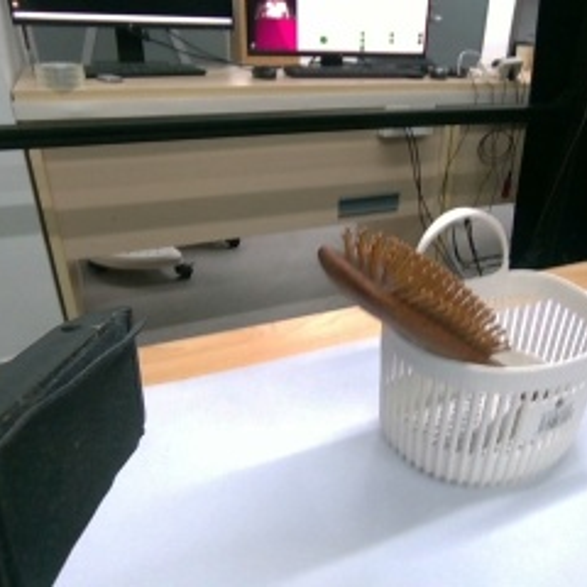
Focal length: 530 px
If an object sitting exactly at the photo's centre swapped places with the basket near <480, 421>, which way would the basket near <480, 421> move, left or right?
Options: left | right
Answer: left
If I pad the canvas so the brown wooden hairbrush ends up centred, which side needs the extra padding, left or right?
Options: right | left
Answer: right
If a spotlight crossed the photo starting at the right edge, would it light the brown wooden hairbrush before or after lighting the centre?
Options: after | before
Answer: before
